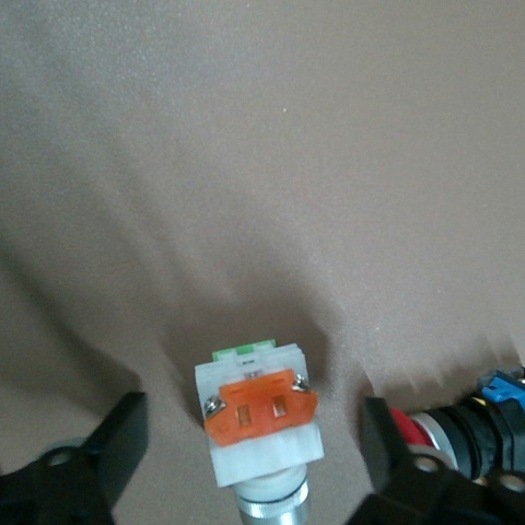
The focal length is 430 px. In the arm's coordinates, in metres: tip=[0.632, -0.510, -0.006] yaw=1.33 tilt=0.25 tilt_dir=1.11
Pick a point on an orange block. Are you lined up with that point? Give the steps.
Orange block: pixel (258, 420)
Spot straight below the gripper: (255, 427)
Gap right in the picture: about -0.004 m
Gap up in the picture: about 0.020 m
Picture right, in the arm's axes = (cos(yaw), sin(yaw)) = (cos(1.33), sin(1.33)) = (0.238, 0.971)
Picture up, in the arm's axes = (-sin(yaw), cos(yaw)) = (-0.971, 0.238)
Move = gap right * picture right + gap up * picture up = -0.004 * (0.238, 0.971) + 0.020 * (-0.971, 0.238) = (-0.020, 0.001) m
Target = tip + move = (0.632, -0.510) + (-0.020, 0.001) = (0.612, -0.509) m
Length of the move = sqrt((-0.020)^2 + 0.001^2) = 0.02002 m
Lined up (within 0.02 m)? 0.02002 >= 0.02, so no
